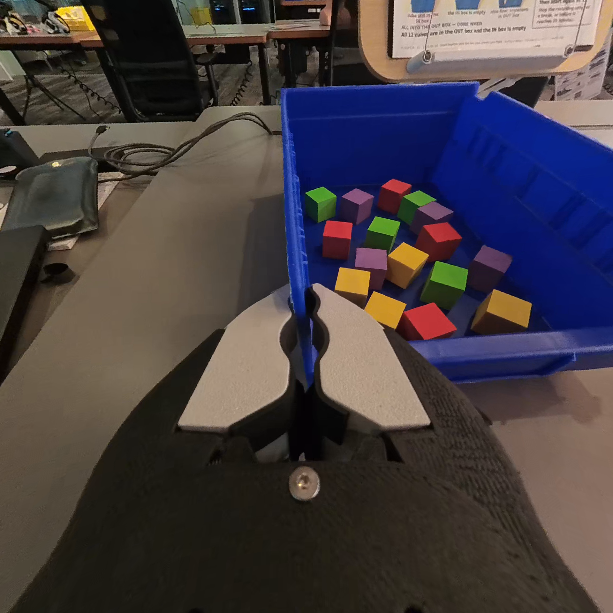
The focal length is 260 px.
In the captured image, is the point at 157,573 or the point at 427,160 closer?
the point at 157,573

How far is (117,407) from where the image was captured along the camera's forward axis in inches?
6.61

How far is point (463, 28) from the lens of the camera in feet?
1.061

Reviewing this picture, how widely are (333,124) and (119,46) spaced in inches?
78.04

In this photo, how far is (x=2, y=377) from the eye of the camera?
0.208 metres

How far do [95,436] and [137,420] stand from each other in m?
0.136

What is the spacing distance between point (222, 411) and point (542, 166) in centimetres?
28.7

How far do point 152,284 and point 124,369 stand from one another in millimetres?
83

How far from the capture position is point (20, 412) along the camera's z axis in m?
0.167

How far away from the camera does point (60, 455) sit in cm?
15.1

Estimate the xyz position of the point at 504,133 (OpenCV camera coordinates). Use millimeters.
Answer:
(183, -160, 238)

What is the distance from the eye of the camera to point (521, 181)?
222 millimetres

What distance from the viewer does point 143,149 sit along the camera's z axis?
47.7 cm

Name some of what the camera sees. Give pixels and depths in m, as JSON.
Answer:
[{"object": "dark pouch", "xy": [56, 195], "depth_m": 0.358}, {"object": "coloured cubes", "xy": [406, 263], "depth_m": 0.210}, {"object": "clipboard stand", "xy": [481, 66], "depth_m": 0.330}]

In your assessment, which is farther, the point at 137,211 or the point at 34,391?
the point at 137,211

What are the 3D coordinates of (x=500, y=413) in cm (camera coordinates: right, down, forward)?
(12.3, 6.8, 16.3)

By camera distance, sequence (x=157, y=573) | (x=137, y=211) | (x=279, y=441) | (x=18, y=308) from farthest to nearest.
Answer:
(x=137, y=211)
(x=18, y=308)
(x=279, y=441)
(x=157, y=573)

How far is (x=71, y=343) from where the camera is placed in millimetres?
198
